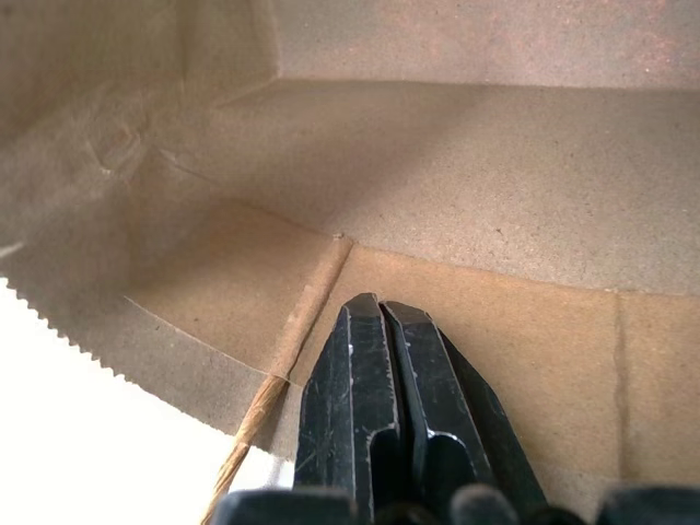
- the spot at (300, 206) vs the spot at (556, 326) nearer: spot at (556, 326)
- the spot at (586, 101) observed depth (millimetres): 145
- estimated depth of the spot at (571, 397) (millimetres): 87
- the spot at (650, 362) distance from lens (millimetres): 89
